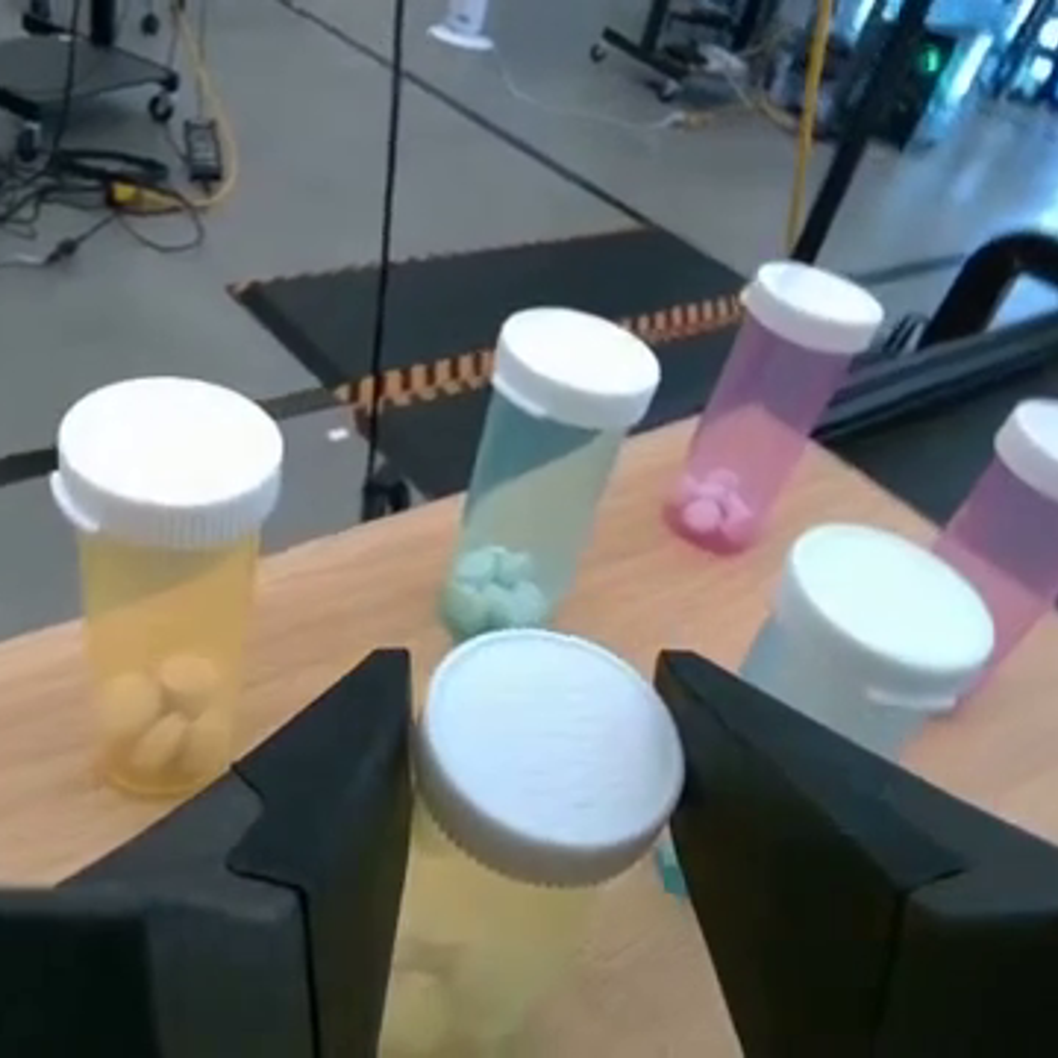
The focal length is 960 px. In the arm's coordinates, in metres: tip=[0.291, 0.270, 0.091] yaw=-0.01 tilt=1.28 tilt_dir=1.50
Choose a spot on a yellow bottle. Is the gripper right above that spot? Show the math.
Yellow bottle: at (539, 771)
Where the gripper would land: (524, 705)
Offset right in the picture ≈ -0.003 m
Offset up in the picture ≈ -0.019 m
Picture right, in the arm's axes = (cos(yaw), sin(yaw)) = (cos(-0.01), sin(-0.01)) = (1.000, -0.010)
Picture up, in the arm's axes = (-sin(yaw), cos(yaw)) = (0.010, 1.000)
Move = offset right × picture right + offset up × picture up = -0.003 × (1.000, -0.010) + (-0.019) × (0.010, 1.000) = (-0.003, -0.019) m
Goal = tip + move = (0.291, 0.270) + (-0.003, -0.019) = (0.288, 0.251) m
Length of the move = √((-0.003)² + (-0.019)²) = 0.019 m
Lined up (within 0.02 m)? 0.019 < 0.02, so yes
